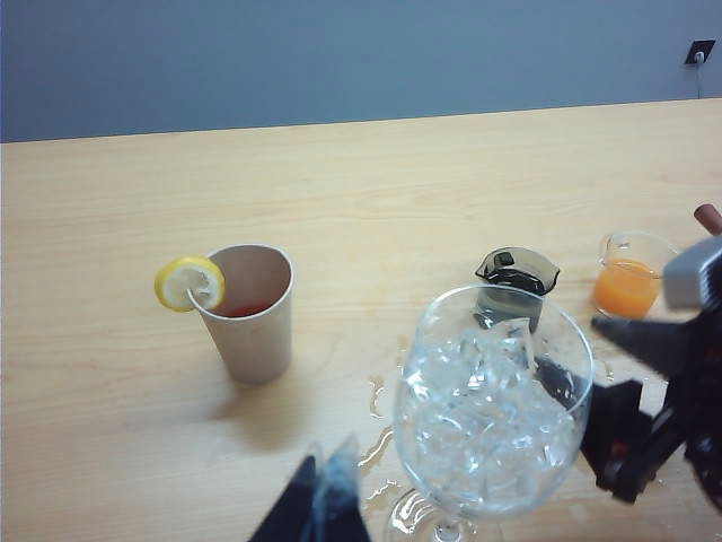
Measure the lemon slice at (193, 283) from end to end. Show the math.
Physical size ≈ 4.4 cm
Edges: (155, 283), (223, 283)
Size in pixels = 223 - 155 = 68 px
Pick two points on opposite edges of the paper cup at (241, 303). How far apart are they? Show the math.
Physical size ≈ 10.6 cm
Edges: (239, 380), (244, 244)
Size in pixels = √((244 - 239)² + (380 - 244)²) = 136 px
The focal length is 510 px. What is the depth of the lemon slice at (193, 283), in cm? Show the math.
Distance = focal length · physical size / size in pixels = 510 · 4.4 / 68 = 33.0 cm
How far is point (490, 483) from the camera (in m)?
0.191
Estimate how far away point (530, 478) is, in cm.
19.0
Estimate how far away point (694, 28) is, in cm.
180.6
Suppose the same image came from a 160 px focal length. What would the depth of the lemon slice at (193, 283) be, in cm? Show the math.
Distance = focal length · physical size / size in pixels = 160 · 4.4 / 68 = 10.4 cm
